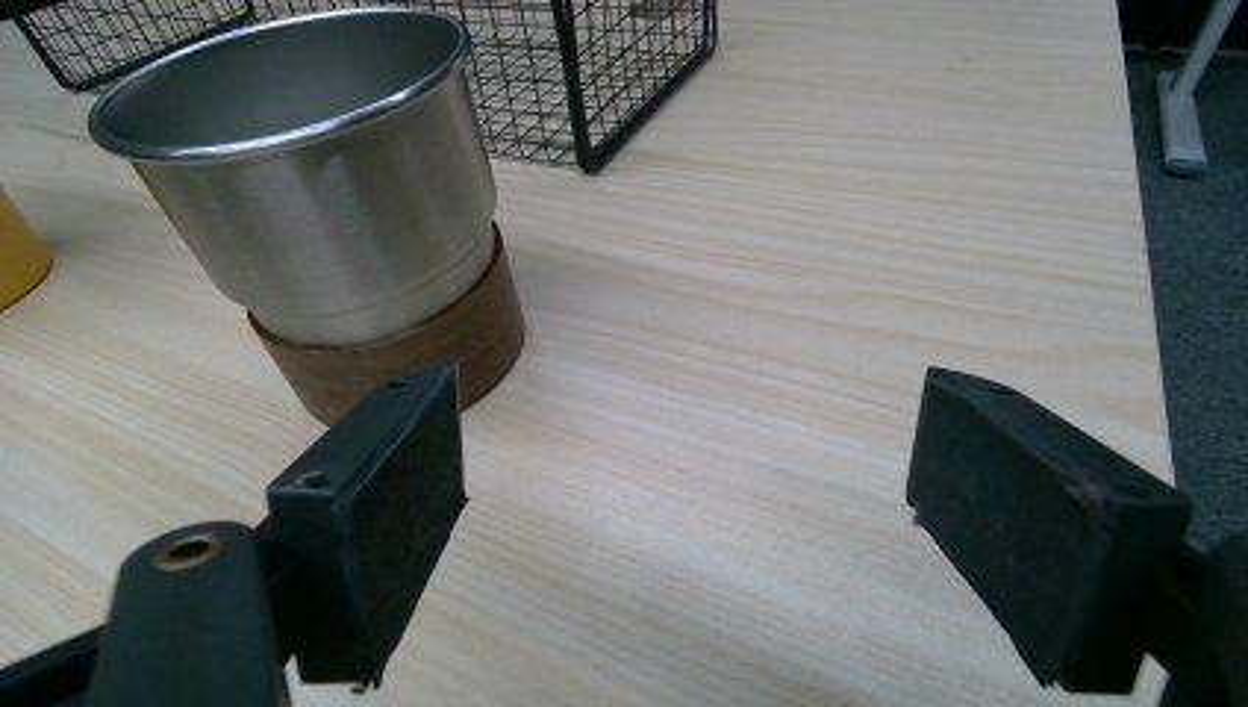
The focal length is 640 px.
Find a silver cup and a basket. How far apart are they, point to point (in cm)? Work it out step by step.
Silver cup: pixel (292, 131), depth ~ 11.2 cm
Basket: pixel (543, 92), depth ~ 32.5 cm
Gap across the image ~ 9.5 cm
Depth gap = 32.5 - 11.2 = 21.3 cm
Total distance = sqrt(gap across the image**2 + depth gap**2) = sqrt(9.5**2 + 21.3**2) = 23.3 cm
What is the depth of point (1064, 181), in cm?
22.9
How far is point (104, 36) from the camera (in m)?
0.48
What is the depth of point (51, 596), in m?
0.14
